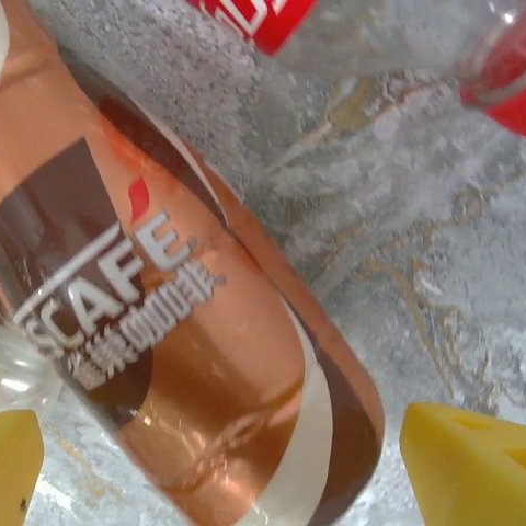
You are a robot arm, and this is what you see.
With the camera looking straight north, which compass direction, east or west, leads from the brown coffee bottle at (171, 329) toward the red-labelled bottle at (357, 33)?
east
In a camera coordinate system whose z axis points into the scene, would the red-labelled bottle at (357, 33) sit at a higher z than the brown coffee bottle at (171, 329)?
yes
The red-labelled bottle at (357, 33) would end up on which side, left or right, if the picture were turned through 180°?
left
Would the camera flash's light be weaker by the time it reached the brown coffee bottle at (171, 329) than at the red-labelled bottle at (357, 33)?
no
